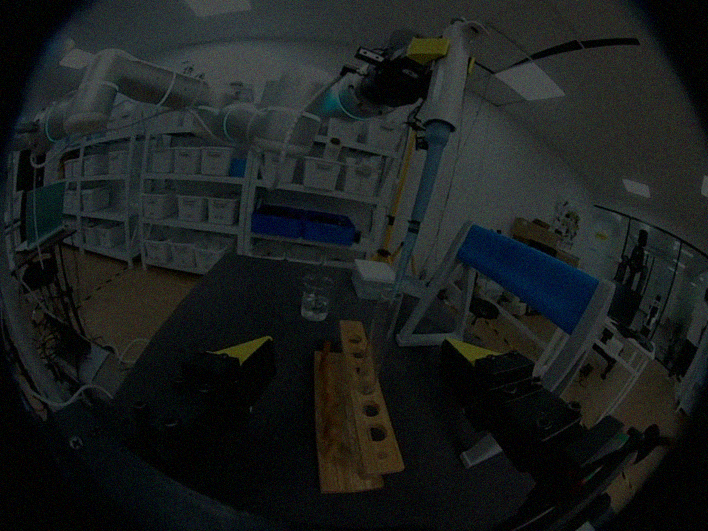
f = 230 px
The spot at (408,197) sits 2.40 m from the camera.
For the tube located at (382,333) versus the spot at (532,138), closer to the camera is the tube located at (382,333).
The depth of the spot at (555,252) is 1.47 m.
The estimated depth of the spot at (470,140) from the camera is 2.31 m.
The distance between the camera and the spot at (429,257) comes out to 2.74 m.
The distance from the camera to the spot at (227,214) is 1.77 m.
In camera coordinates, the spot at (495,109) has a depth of 2.18 m.
